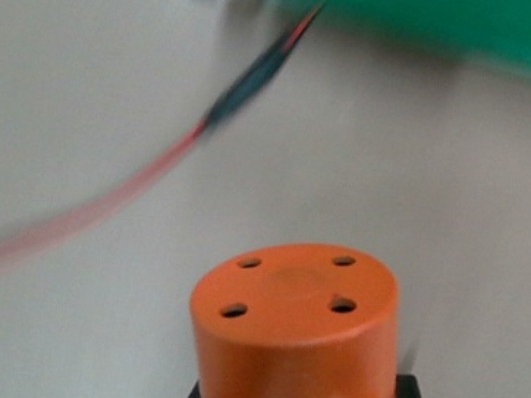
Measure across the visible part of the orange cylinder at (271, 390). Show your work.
Real size ≈ 4.2 cm
Edges: (201, 390), (393, 390)
Size in the image = 393 - 201 = 192 px
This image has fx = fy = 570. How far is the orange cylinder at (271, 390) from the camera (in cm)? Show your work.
Depth = focal length * real size / size in the image = 570 * 4.2 / 192 = 12.5 cm
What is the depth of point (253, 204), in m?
0.29
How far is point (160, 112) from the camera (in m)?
0.27
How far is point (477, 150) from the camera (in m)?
0.30
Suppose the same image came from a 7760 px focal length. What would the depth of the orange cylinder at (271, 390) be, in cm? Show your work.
Depth = focal length * real size / size in the image = 7760 * 4.2 / 192 = 169.8 cm
